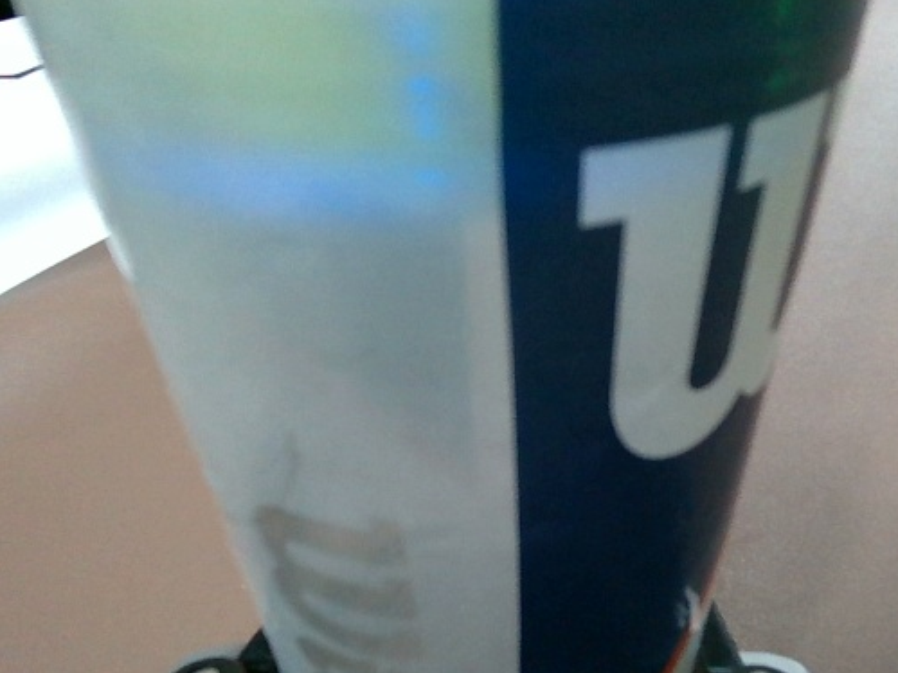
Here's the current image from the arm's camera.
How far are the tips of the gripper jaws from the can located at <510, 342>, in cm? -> 12.3
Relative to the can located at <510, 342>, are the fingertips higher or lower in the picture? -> lower
